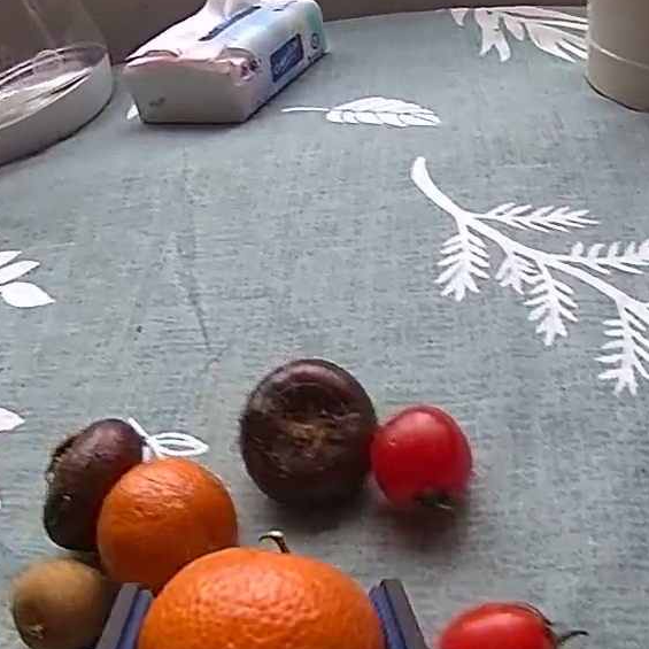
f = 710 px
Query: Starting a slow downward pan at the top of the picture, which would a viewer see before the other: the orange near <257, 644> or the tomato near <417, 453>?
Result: the tomato
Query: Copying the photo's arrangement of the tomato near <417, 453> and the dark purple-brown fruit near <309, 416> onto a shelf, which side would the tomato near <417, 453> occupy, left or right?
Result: right
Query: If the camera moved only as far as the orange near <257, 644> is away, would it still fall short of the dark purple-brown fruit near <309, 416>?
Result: yes
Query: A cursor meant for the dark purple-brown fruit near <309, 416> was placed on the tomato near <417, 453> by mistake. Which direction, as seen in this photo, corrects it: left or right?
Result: left
